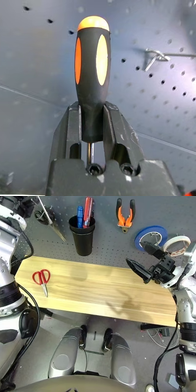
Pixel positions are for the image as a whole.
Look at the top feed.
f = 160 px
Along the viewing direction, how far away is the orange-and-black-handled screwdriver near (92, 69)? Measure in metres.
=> 0.106 metres
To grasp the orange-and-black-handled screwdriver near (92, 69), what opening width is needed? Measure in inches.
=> 0.9 inches
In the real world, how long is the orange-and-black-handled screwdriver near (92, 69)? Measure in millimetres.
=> 87 millimetres
